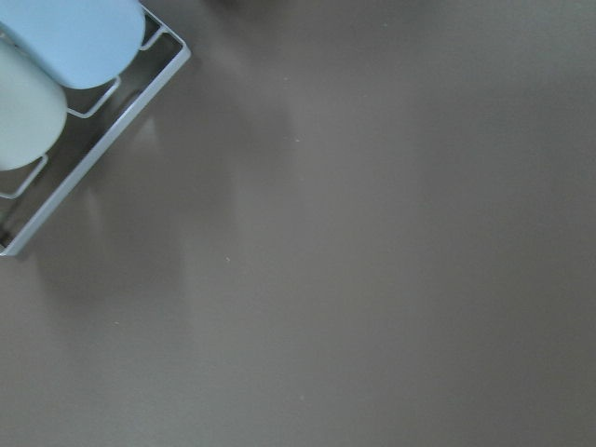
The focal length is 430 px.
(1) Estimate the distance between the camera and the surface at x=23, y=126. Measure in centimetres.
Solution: 26 cm.
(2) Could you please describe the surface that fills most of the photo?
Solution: It is a plain, smooth, grey surface with a few tiny specks on it.
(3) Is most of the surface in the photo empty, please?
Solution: Yes, most of the surface is empty.
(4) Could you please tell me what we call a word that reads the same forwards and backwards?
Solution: A word that reads the same forwards and backwards is called a palindrome.
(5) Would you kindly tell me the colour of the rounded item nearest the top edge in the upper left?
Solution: It is light blue.
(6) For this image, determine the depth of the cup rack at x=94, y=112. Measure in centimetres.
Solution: 36 cm.
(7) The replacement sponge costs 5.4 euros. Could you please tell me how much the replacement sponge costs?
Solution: The replacement sponge costs 5.4 euros.
